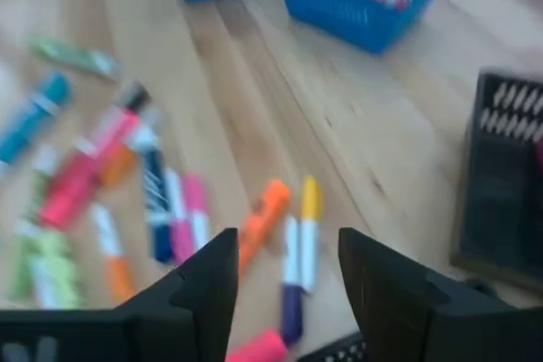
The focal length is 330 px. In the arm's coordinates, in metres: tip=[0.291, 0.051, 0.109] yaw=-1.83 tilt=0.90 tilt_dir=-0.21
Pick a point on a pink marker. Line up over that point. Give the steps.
Pink marker: pixel (194, 187)
Spot straight below the gripper: (285, 305)
Offset right in the image ≈ -0.070 m
Offset up in the image ≈ 0.091 m
Image right, in the arm's axes = (cos(yaw), sin(yaw)) = (cos(-1.83), sin(-1.83)) = (-0.256, -0.967)
Image up, in the arm's axes = (-sin(yaw), cos(yaw)) = (0.967, -0.256)
Move = offset right * image right + offset up * image up = -0.070 * (-0.256, -0.967) + 0.091 * (0.967, -0.256) = (0.106, 0.044) m
Goal = tip + move = (0.291, 0.051) + (0.106, 0.044) = (0.397, 0.095) m
Distance to move = sqrt(0.106^2 + 0.044^2) = 0.115 m
Lined up to begin with (within 0.02 m)? 0.115 >= 0.02, so no
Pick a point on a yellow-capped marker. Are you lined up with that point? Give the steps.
Yellow-capped marker: pixel (313, 197)
Spot straight below the gripper: (285, 305)
Offset right in the image ≈ 0.024 m
Offset up in the image ≈ 0.080 m
Image right, in the arm's axes = (cos(yaw), sin(yaw)) = (cos(-1.83), sin(-1.83)) = (-0.256, -0.967)
Image up, in the arm's axes = (-sin(yaw), cos(yaw)) = (0.967, -0.256)
Move = offset right * image right + offset up * image up = 0.024 * (-0.256, -0.967) + 0.080 * (0.967, -0.256) = (0.071, -0.044) m
Goal = tip + move = (0.291, 0.051) + (0.071, -0.044) = (0.362, 0.007) m
Distance to move = sqrt(0.071^2 + (-0.044)^2) = 0.084 m
Lined up (within 0.02 m)? 0.084 >= 0.02, so no
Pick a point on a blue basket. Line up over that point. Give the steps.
Blue basket: pixel (369, 24)
Spot straight below the gripper: (285, 305)
Offset right in the image ≈ 0.092 m
Offset up in the image ≈ 0.254 m
Image right, in the arm's axes = (cos(yaw), sin(yaw)) = (cos(-1.83), sin(-1.83)) = (-0.256, -0.967)
Image up, in the arm's axes = (-sin(yaw), cos(yaw)) = (0.967, -0.256)
Move = offset right * image right + offset up * image up = 0.092 * (-0.256, -0.967) + 0.254 * (0.967, -0.256) = (0.222, -0.154) m
Goal = tip + move = (0.291, 0.051) + (0.222, -0.154) = (0.513, -0.103) m
Distance to move = sqrt(0.222^2 + (-0.154)^2) = 0.270 m
Lined up to begin with (within 0.02 m)? 0.270 >= 0.02, so no
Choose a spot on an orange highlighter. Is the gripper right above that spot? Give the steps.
Orange highlighter: pixel (268, 210)
Spot straight below the gripper: (285, 305)
Offset right in the image ≈ -0.009 m
Offset up in the image ≈ 0.067 m
Image right, in the arm's axes = (cos(yaw), sin(yaw)) = (cos(-1.83), sin(-1.83)) = (-0.256, -0.967)
Image up, in the arm's axes = (-sin(yaw), cos(yaw)) = (0.967, -0.256)
Move = offset right * image right + offset up * image up = -0.009 * (-0.256, -0.967) + 0.067 * (0.967, -0.256) = (0.067, -0.008) m
Goal = tip + move = (0.291, 0.051) + (0.067, -0.008) = (0.358, 0.043) m
Distance to move = sqrt(0.067^2 + (-0.008)^2) = 0.067 m
Lined up (within 0.02 m)? 0.067 >= 0.02, so no
